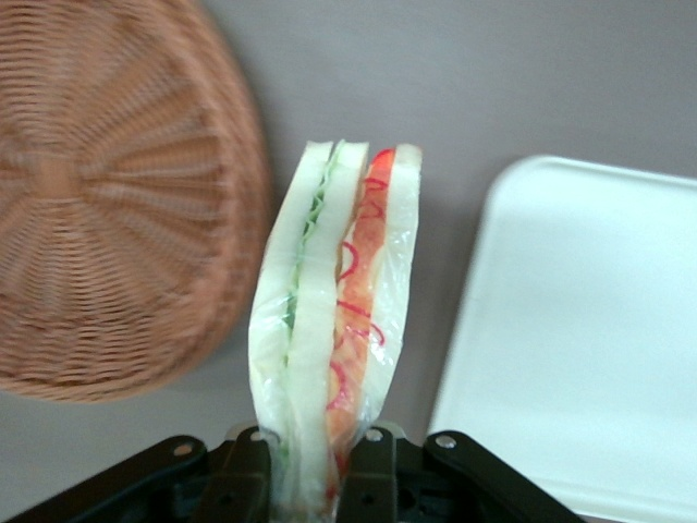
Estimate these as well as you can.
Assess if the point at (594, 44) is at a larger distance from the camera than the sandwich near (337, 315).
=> Yes.
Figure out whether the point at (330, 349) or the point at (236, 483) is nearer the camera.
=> The point at (236, 483).
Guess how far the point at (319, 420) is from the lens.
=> 11.5cm.
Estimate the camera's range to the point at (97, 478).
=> 9.9cm.
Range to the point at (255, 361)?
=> 12.2cm.
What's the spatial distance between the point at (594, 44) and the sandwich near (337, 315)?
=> 24.1cm.
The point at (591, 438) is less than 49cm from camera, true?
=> Yes.
